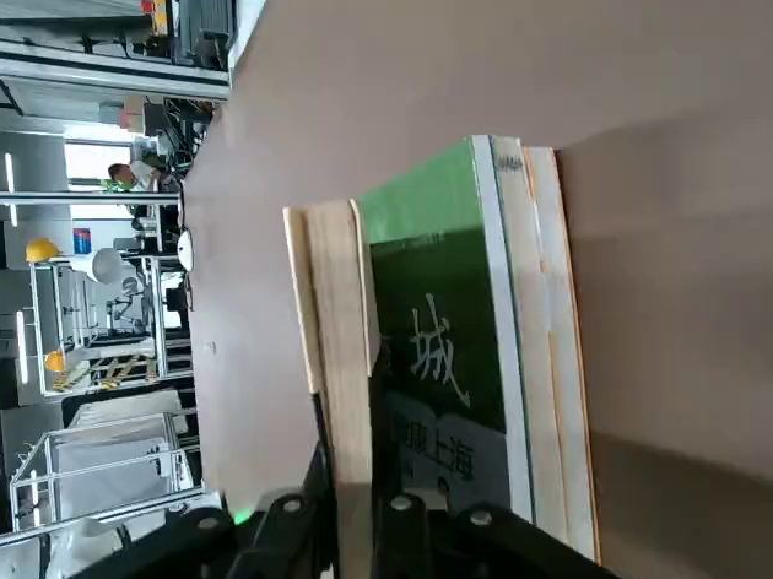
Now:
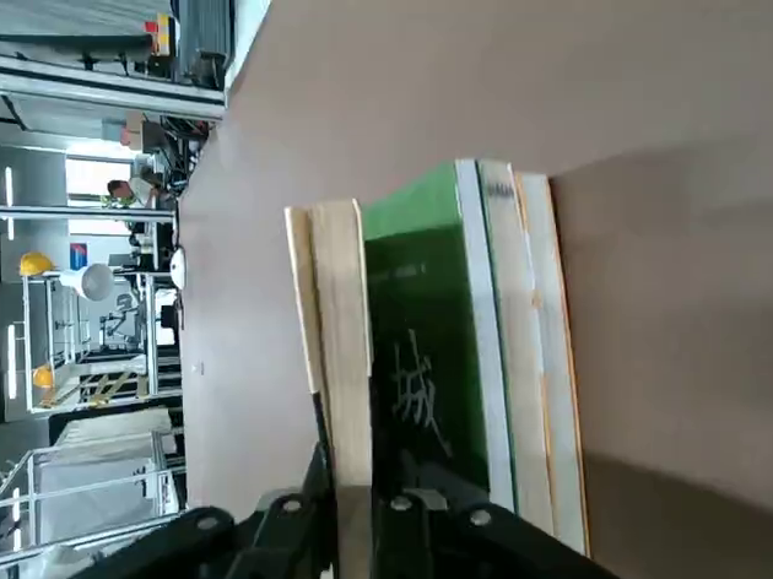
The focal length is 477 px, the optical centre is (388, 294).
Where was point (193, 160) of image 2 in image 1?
[197, 141]
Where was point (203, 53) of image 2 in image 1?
[206, 33]
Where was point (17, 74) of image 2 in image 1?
[25, 59]
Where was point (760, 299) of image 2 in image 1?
[745, 255]
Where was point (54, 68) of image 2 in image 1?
[60, 52]
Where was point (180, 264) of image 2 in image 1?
[188, 246]
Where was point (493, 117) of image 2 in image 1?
[502, 94]
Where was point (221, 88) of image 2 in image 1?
[225, 69]
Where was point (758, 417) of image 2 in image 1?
[742, 359]
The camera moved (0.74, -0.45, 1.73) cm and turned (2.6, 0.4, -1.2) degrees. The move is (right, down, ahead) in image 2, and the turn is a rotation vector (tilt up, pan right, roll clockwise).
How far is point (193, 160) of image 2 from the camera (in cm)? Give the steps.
Same point in image 1: (197, 141)
Lens distortion: small
Corrected for the turn = (197, 141) rotated by (-2.6, -0.4, 1.2) degrees = (199, 160)
Shift in x = 199 - 193 = 6 px, too small to triangulate
Depth by eye ~ 132.8 cm
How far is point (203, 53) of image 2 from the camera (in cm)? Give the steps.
Same point in image 1: (206, 33)
Lens distortion: small
Corrected for the turn = (206, 33) rotated by (-2.6, -0.4, 1.2) degrees = (212, 56)
Shift in x = 212 - 203 = 9 px, too small to triangulate
Depth by eye ~ 80.1 cm
